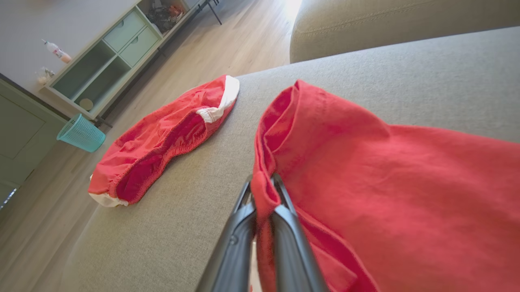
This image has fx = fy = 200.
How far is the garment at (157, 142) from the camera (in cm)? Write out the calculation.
Physical size ≈ 28.1 cm
Edge pixels: (95, 199), (230, 76)
Size in pixels = sqrt((230 - 95)^2 + (199 - 76)^2) = 183 px
Distance from the camera = focal length * physical size / size in pixels = 200 * 28.1 / 183 = 30.7 cm
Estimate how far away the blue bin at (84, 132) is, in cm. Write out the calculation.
Physical size ≈ 21.3 cm
Edge pixels: (74, 145), (92, 124)
Size in pixels = sqrt((92 - 74)^2 + (145 - 124)^2) = 28 px
Distance from the camera = focal length * physical size / size in pixels = 200 * 21.3 / 28 = 152.1 cm
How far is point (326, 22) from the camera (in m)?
0.402
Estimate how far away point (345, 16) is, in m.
0.380
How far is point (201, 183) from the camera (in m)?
0.244
